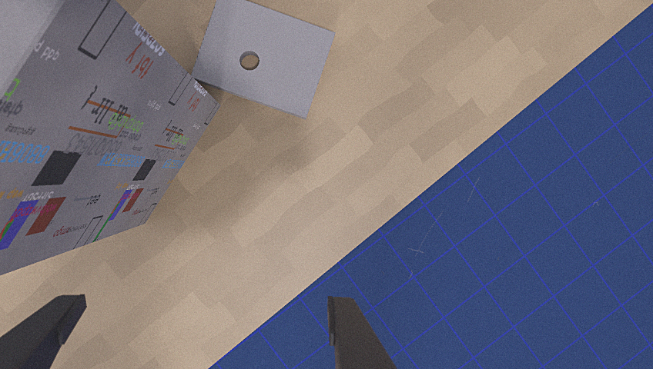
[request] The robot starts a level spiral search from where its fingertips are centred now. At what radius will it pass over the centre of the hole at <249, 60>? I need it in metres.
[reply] approx. 0.103m
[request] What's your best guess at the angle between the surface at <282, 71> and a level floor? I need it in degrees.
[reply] approx. 0 degrees
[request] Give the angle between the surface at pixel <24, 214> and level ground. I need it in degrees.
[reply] approx. 90 degrees
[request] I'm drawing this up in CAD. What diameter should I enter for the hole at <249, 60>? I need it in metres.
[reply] approx. 0.012m
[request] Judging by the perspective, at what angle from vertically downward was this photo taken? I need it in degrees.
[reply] approx. 4 degrees
